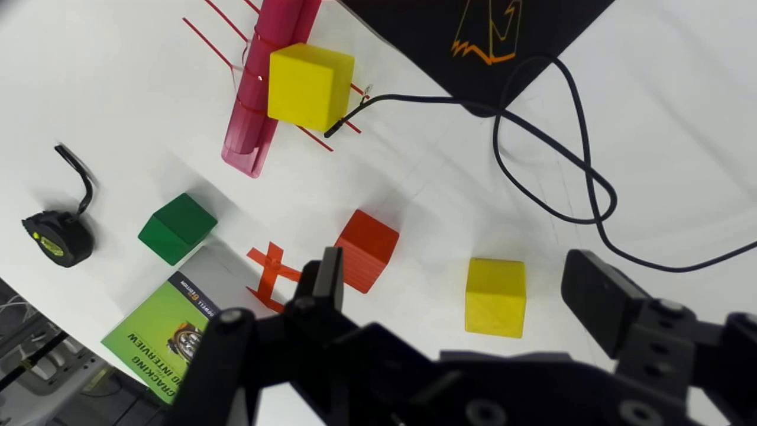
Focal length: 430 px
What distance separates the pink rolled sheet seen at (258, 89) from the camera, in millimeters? 369 mm, roughly.
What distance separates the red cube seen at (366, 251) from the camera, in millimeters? 391 mm, roughly.
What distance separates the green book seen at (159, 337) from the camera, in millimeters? 594 mm, roughly.
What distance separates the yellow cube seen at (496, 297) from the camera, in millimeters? 367 mm, roughly.
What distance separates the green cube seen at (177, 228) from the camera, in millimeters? 480 mm, roughly.
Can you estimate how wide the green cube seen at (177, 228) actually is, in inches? About 2.8 in.
